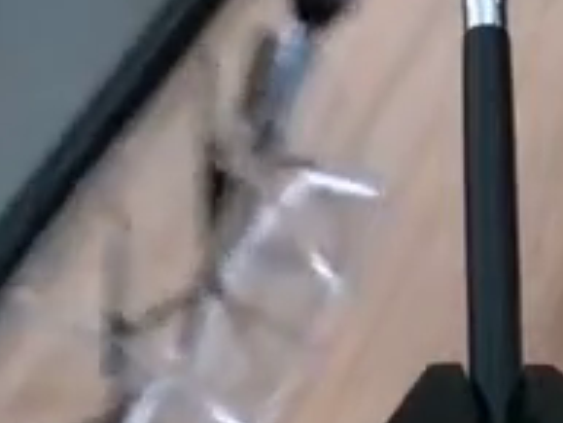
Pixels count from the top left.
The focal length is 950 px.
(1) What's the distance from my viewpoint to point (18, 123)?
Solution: 206 centimeters
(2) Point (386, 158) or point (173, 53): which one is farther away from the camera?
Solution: Point (173, 53)
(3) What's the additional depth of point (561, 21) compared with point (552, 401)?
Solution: 32 centimeters
